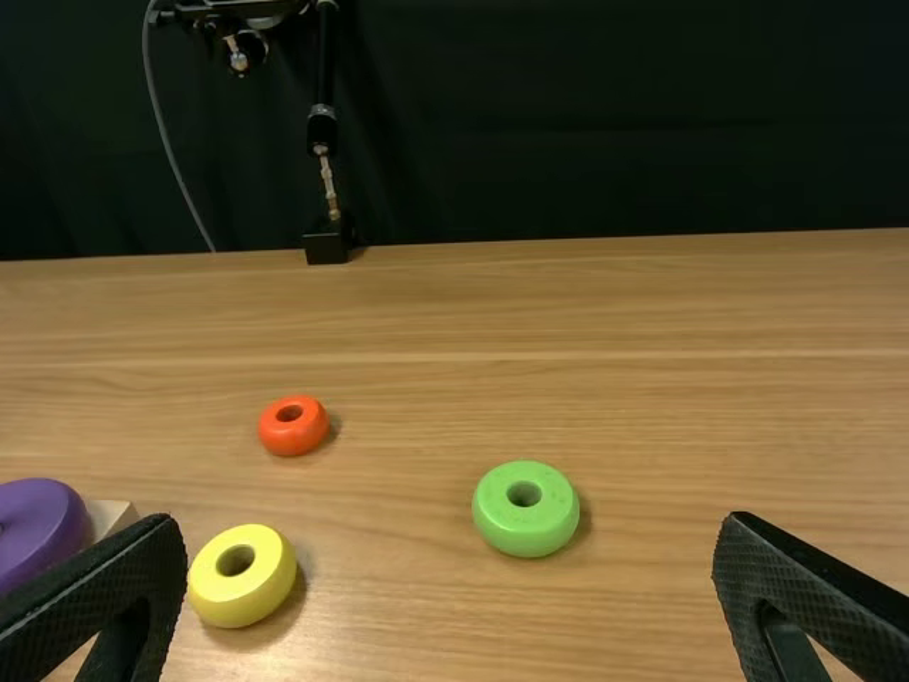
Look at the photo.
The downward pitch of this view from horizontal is 31 deg.
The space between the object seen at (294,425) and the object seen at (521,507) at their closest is 11.2 centimetres.
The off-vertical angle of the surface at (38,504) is 88 deg.
